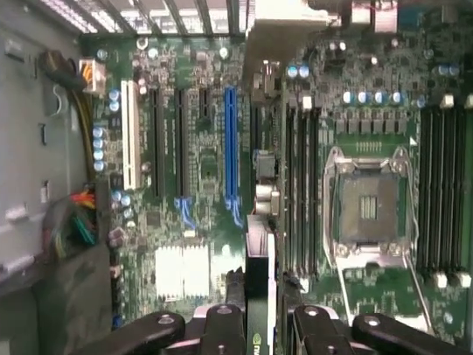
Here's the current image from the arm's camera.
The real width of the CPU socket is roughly 8 cm.
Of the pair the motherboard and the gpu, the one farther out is the motherboard.
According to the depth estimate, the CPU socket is 29 cm from the camera.
